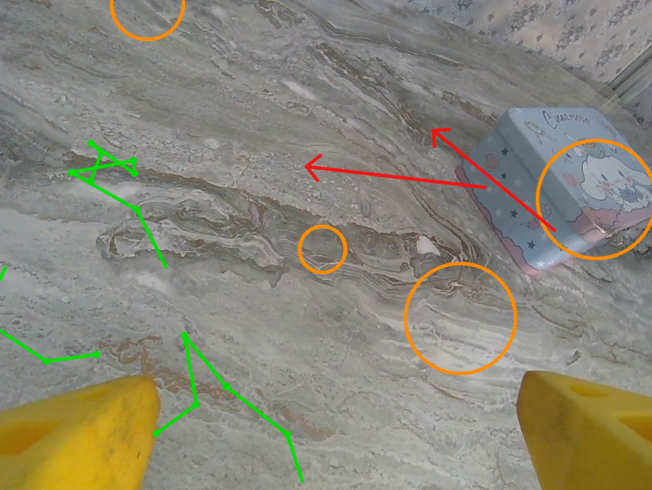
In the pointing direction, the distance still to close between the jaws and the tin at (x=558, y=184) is 23.1 cm.
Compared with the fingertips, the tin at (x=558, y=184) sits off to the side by 17.3 cm to the right.
